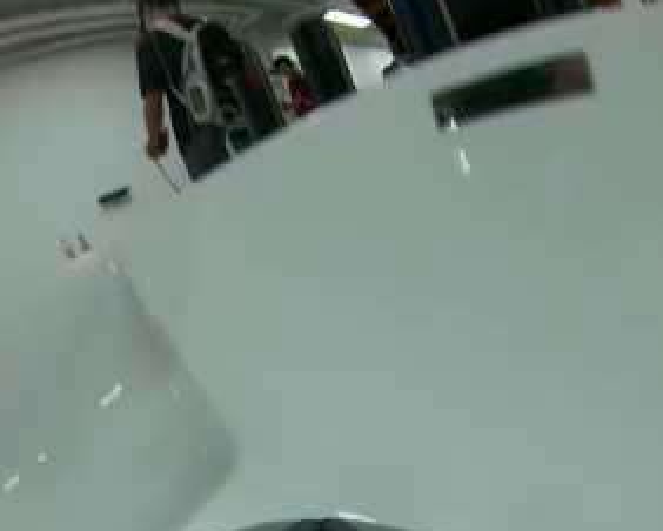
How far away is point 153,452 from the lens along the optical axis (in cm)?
51.9

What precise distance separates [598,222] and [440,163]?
10.0 centimetres

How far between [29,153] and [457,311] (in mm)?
3214

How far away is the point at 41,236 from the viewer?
2.249 metres

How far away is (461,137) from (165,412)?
60.8cm

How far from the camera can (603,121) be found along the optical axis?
161mm

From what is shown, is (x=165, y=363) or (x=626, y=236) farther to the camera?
(x=165, y=363)

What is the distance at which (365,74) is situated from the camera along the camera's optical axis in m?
3.990

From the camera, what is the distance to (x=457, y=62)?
0.202 meters

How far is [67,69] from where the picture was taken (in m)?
2.414

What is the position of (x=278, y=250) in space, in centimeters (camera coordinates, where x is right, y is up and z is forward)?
(-5.2, 1.6, 34.8)

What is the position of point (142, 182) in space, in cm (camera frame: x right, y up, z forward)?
(-159.1, 76.0, 284.7)

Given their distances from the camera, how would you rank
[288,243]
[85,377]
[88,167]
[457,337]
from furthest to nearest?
[88,167]
[85,377]
[288,243]
[457,337]

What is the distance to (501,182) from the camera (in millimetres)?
205

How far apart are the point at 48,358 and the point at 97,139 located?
2830 mm

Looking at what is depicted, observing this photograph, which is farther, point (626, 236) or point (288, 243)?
point (288, 243)

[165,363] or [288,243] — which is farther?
[165,363]

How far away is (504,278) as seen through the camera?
218 millimetres

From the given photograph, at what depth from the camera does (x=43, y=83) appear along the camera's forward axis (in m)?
2.285

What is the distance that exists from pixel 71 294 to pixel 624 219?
70.5cm

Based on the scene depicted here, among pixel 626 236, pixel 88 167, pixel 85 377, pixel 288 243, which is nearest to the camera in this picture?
pixel 626 236

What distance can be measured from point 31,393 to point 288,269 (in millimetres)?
487

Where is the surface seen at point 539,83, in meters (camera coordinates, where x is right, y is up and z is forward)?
(0.112, 0.104, 0.177)
